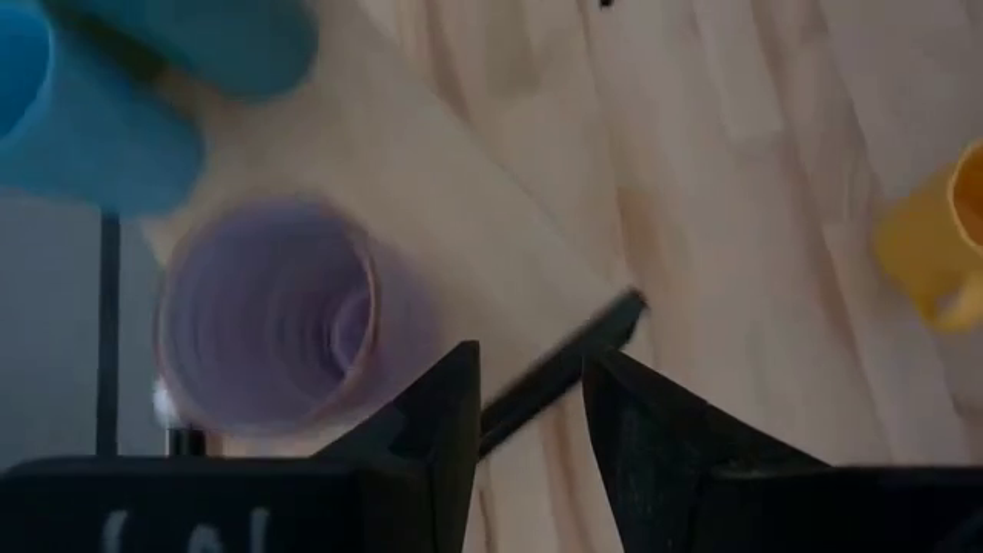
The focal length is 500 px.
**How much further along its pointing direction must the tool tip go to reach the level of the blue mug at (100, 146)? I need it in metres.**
Something like 0.155 m.

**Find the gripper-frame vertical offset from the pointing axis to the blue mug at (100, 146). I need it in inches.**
It's 1.4 in up.

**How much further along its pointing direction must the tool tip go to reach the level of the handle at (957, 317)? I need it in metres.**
Something like 0.150 m.

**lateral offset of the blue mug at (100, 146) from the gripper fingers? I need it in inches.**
Around 8.1 in left.

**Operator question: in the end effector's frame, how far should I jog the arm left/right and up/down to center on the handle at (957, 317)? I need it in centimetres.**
Move 24.2 cm right and 5.5 cm down.

